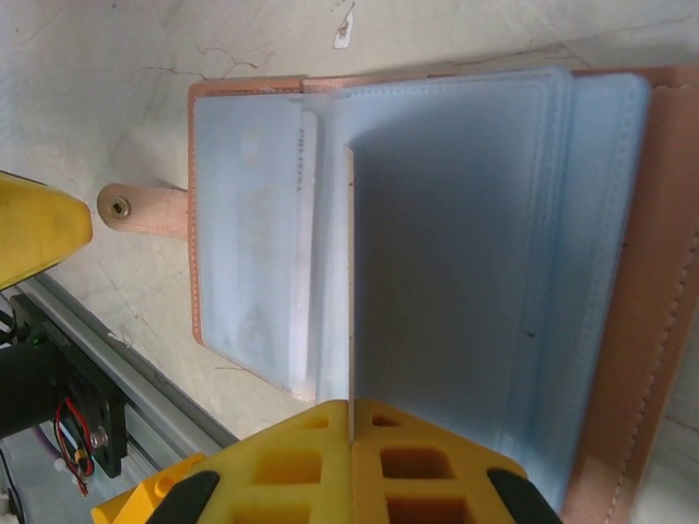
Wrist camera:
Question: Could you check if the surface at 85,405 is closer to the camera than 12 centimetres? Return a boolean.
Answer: false

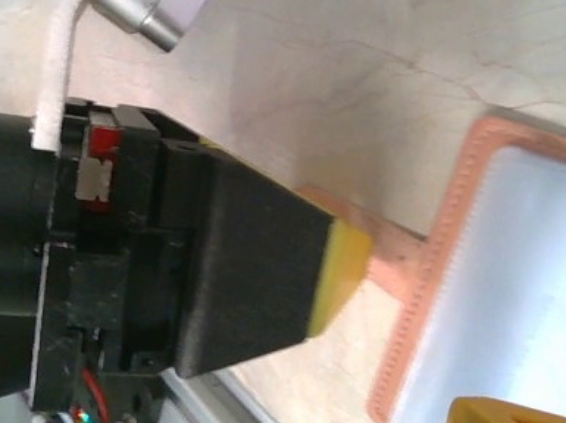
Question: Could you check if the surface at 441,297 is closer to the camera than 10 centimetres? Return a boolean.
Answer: false

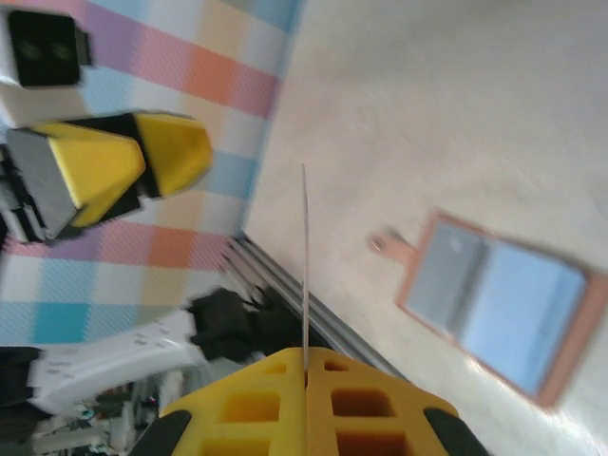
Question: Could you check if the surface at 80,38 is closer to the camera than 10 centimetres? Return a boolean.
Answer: false

